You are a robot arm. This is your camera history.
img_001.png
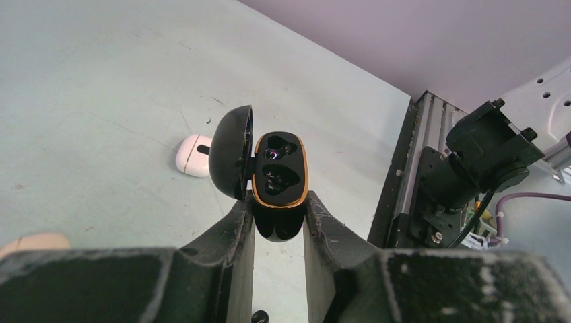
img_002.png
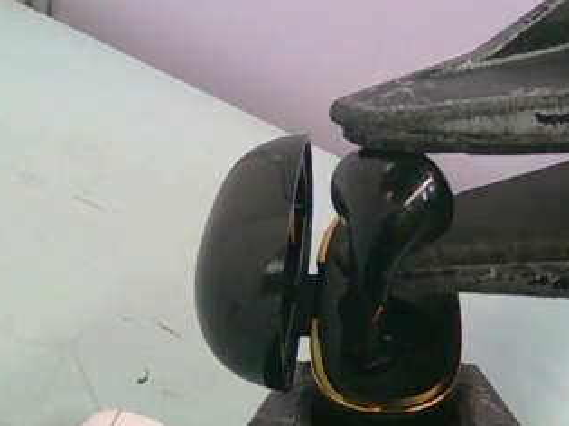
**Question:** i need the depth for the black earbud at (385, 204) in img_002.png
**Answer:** 9.9 cm.

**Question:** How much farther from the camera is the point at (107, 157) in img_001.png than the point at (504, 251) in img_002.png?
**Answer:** 20.7 cm.

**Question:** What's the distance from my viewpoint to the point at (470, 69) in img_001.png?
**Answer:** 57.8 cm.

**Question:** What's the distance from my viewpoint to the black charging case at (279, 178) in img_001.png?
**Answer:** 12.0 cm.

